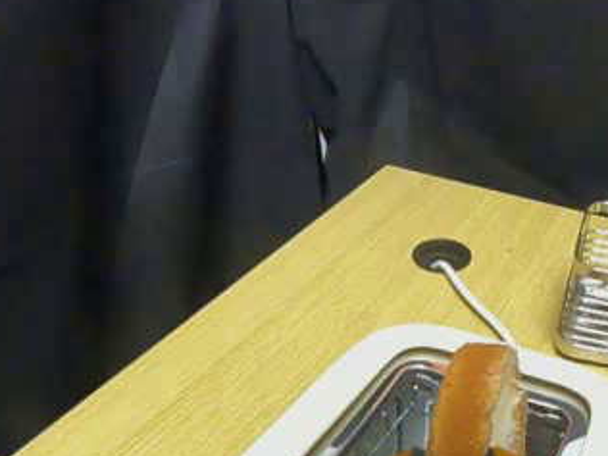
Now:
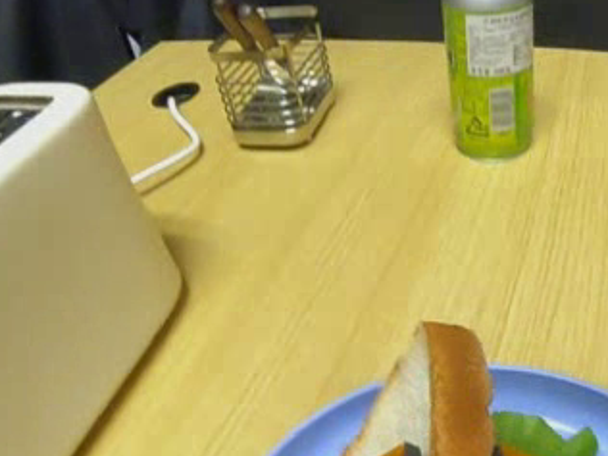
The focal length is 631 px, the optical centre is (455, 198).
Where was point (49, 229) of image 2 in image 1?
out of view
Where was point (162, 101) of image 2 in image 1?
[428, 260]
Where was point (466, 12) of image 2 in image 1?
out of view
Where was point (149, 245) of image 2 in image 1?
out of view
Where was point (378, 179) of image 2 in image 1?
out of view
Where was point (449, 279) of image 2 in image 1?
out of view
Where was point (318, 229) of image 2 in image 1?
out of view
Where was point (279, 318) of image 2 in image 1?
out of view
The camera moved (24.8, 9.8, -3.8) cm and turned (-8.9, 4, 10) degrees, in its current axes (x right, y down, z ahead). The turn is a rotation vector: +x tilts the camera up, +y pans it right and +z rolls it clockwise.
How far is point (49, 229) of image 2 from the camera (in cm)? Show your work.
In image 1: out of view, so can't triangulate
Estimated depth ≈ 24.6 cm
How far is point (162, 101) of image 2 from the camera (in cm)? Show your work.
In image 1: (428, 260)
Lens distortion: too large to triangulate
Estimated depth ≈ 60.4 cm
